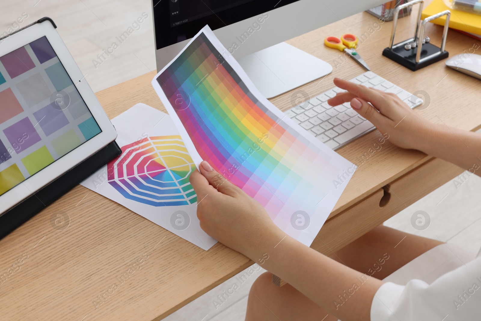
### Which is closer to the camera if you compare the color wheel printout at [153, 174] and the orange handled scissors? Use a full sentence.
Between the orange handled scissors and the color wheel printout at [153, 174], the nearer to the camera turns out to be the color wheel printout.

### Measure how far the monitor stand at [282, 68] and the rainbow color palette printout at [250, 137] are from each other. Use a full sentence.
The monitor stand at [282, 68] and the rainbow color palette printout at [250, 137] are 22.3 centimetres apart.

